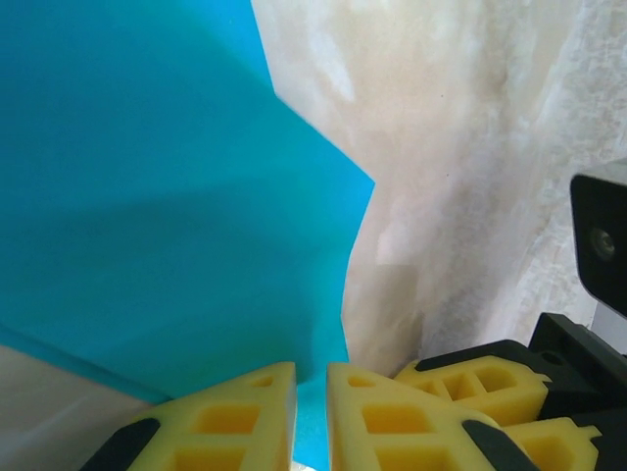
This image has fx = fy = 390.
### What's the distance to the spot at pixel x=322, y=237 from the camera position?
9.0 cm, roughly.

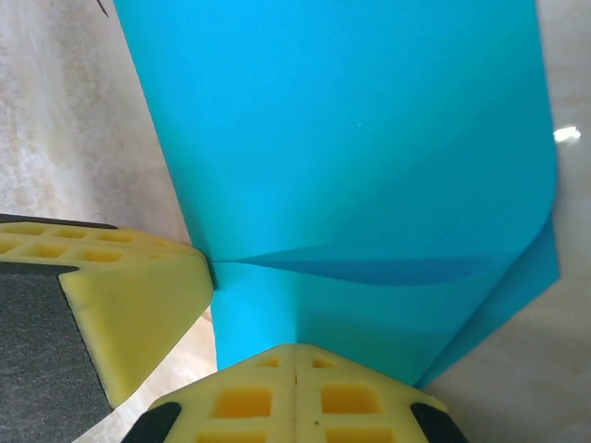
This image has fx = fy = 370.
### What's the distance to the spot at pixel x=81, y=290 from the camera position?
7.6 cm, roughly.

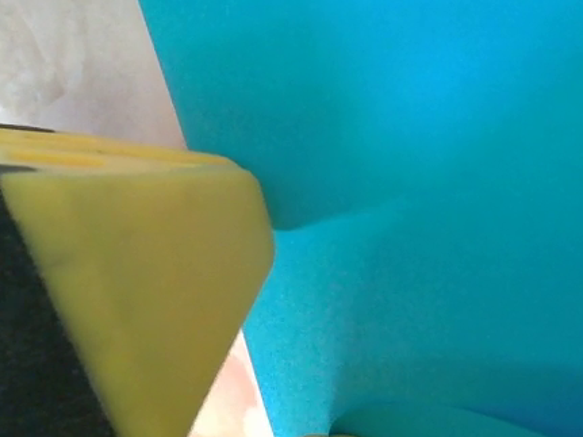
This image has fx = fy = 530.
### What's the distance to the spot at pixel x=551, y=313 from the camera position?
6.1 cm, roughly.

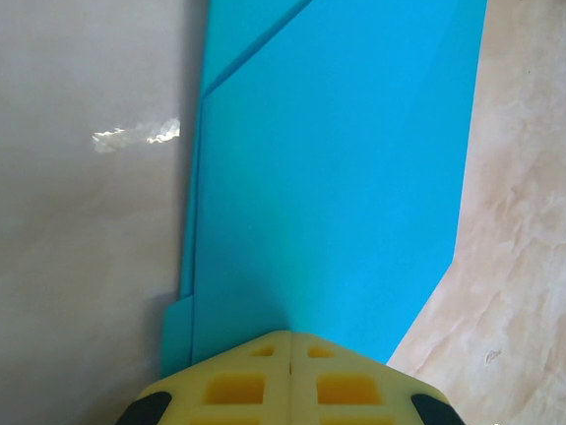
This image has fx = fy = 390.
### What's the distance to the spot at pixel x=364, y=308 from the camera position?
10.8 cm, roughly.

